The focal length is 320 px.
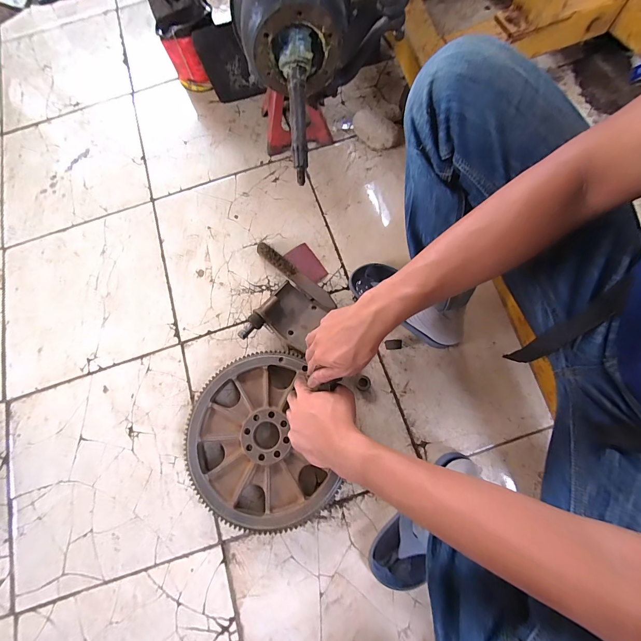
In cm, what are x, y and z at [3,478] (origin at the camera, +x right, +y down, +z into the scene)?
(-65.2, 32.6, 65.5)

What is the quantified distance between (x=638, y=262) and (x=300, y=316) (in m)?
0.534

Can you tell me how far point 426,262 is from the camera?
333mm

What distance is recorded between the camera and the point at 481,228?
0.985ft

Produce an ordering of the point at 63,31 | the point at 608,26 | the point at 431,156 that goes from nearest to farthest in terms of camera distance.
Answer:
the point at 431,156
the point at 608,26
the point at 63,31

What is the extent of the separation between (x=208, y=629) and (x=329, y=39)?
1.017 m

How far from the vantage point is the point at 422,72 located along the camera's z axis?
34.4 centimetres

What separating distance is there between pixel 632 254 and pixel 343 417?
1.195 feet

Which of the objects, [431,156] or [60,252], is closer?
[431,156]

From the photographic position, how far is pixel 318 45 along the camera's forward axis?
51.6cm

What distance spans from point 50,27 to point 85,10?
0.125 metres

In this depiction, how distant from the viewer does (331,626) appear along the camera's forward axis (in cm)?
55.4

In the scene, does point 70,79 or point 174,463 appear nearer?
point 174,463

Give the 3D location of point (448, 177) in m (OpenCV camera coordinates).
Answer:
(0.154, -0.173, 0.385)

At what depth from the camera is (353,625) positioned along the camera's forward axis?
1.821ft

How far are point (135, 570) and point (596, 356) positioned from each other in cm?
82.2

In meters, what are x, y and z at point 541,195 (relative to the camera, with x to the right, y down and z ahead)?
(0.190, -0.108, 0.274)

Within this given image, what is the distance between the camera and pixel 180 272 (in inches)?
30.35

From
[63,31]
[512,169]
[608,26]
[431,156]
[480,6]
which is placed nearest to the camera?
[512,169]

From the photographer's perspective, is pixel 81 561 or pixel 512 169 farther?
pixel 81 561

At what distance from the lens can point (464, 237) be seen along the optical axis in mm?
308

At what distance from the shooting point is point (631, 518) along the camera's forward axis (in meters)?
0.270

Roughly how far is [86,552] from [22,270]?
657 millimetres
